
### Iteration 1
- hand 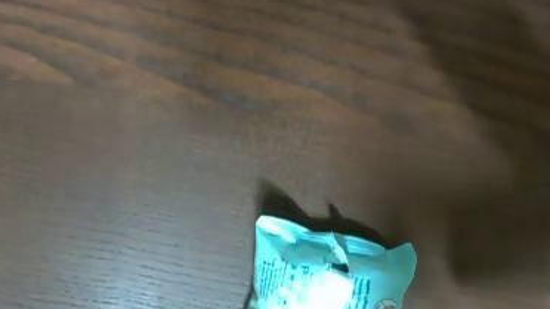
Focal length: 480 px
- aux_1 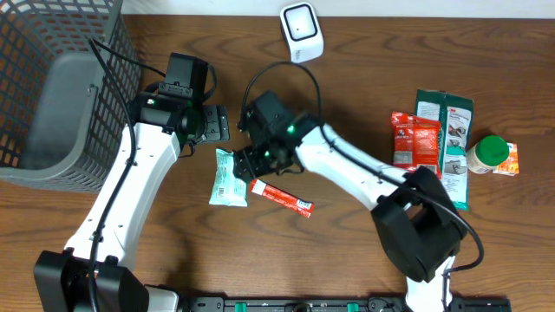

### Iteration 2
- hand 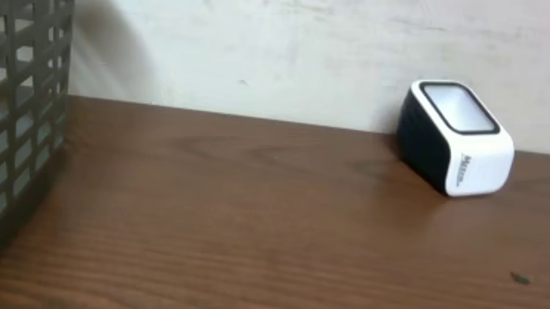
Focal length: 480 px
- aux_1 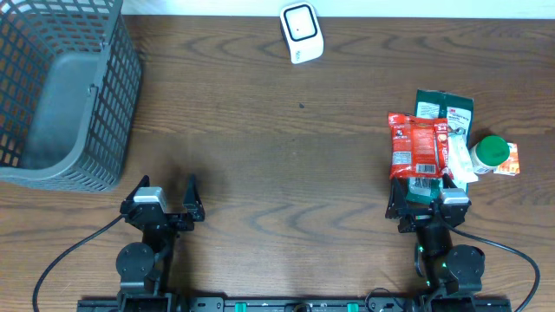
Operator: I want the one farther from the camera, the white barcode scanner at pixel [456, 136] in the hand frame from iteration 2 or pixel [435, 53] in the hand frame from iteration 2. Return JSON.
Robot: {"result": "pixel [435, 53] in the hand frame from iteration 2"}
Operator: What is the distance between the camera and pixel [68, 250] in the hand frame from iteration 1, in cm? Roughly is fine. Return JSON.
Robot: {"result_cm": 24}
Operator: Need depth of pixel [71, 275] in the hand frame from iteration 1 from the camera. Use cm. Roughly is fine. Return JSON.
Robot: {"result_cm": 24}
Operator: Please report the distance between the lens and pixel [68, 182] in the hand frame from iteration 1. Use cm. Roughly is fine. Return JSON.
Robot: {"result_cm": 24}
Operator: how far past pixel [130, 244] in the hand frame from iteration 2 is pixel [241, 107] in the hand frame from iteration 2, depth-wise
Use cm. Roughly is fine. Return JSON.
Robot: {"result_cm": 25}
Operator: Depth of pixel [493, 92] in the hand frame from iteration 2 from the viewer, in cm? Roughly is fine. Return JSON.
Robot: {"result_cm": 63}
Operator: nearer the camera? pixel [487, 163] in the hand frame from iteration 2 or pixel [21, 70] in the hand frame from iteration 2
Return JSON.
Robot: {"result": "pixel [21, 70] in the hand frame from iteration 2"}
